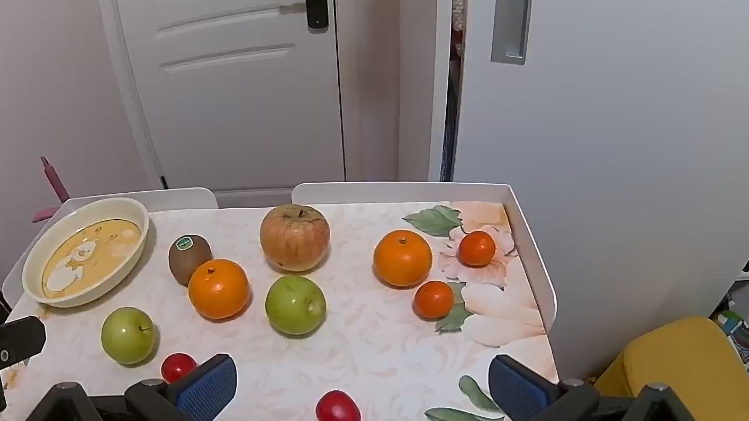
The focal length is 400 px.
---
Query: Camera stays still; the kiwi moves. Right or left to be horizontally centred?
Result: right
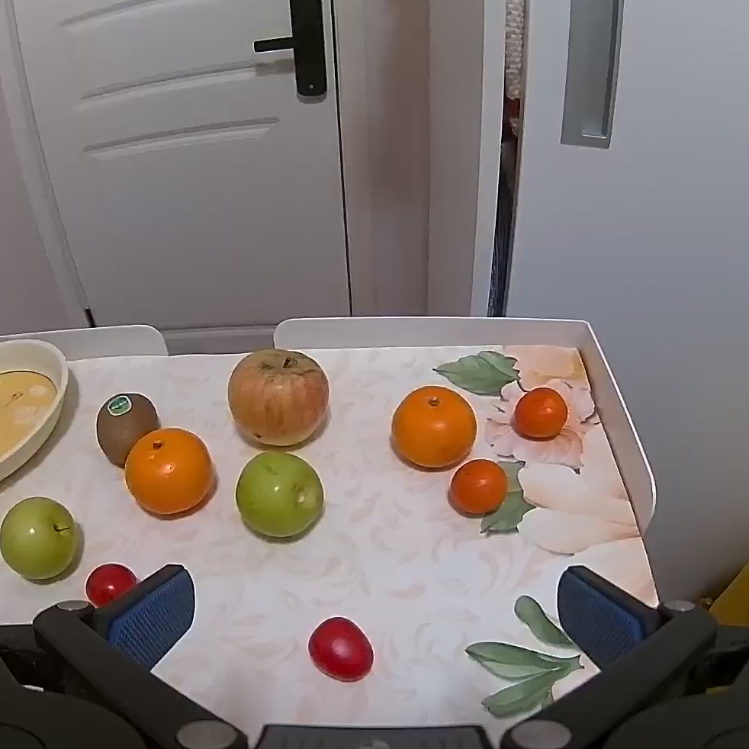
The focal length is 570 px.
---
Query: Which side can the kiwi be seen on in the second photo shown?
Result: left
